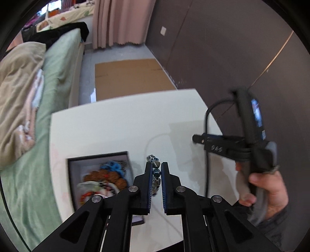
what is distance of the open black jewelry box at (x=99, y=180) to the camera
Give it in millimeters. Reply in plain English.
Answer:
Measured from the camera, the open black jewelry box at (x=99, y=180) is 171 millimetres away.
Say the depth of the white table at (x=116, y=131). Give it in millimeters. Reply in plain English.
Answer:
The camera's distance to the white table at (x=116, y=131) comes out to 247 millimetres.
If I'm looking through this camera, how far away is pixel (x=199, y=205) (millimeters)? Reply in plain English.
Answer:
Relative to the camera, pixel (x=199, y=205) sits at a depth of 60 millimetres.
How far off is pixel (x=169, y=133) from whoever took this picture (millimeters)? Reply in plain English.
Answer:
Pixel (x=169, y=133) has a depth from the camera of 274 millimetres.
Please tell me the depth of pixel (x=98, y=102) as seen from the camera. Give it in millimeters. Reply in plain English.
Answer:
The z-distance from the camera to pixel (x=98, y=102) is 268 millimetres.
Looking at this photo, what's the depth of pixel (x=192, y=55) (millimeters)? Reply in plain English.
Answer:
From the viewpoint of this photo, pixel (x=192, y=55) is 705 millimetres away.
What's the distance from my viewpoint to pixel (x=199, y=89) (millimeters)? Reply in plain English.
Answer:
The camera's distance to pixel (x=199, y=89) comes out to 776 millimetres.
